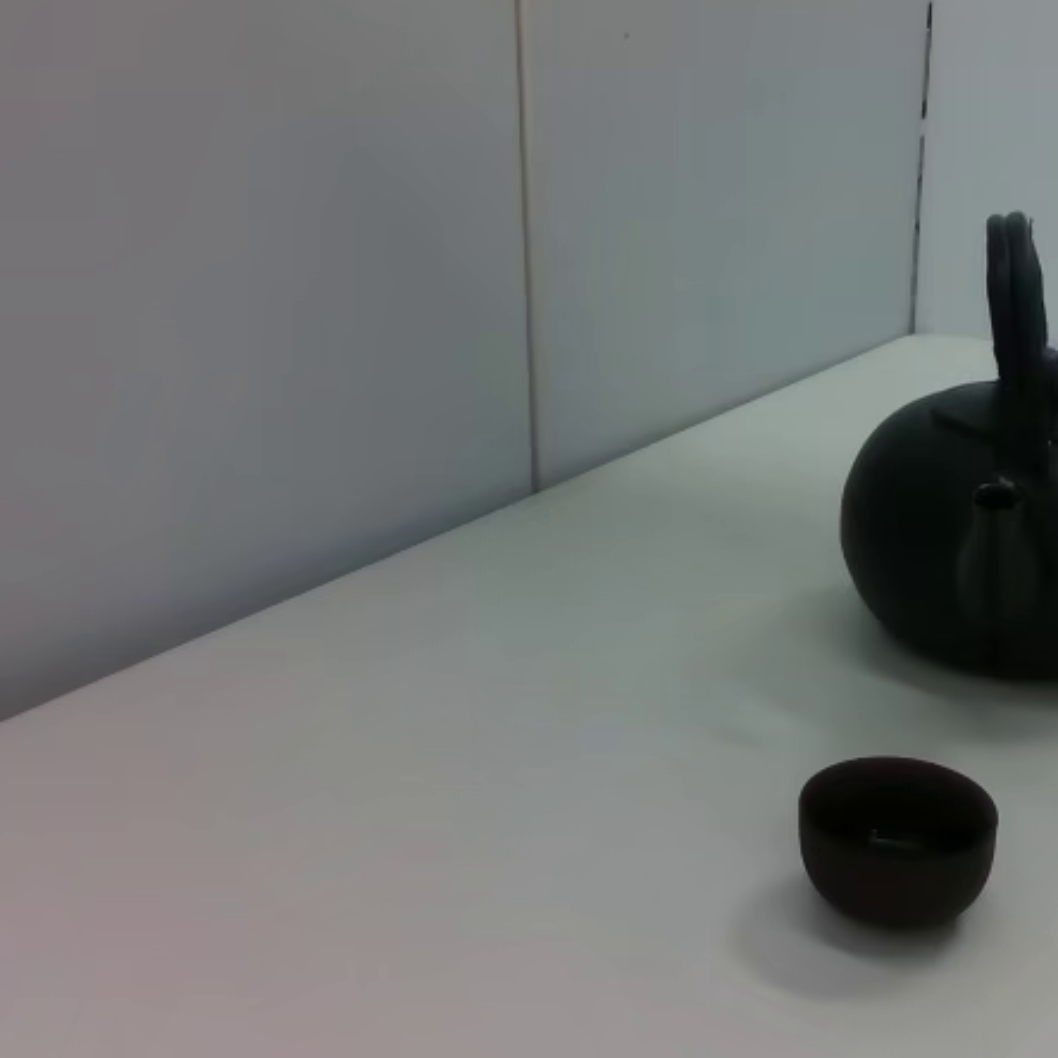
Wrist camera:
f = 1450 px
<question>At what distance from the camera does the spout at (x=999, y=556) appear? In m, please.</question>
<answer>0.46 m</answer>
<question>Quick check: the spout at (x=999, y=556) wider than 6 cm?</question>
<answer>No</answer>
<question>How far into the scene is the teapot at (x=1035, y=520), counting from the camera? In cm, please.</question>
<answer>47 cm</answer>
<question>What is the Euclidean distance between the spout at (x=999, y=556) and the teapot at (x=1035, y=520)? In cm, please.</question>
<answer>2 cm</answer>
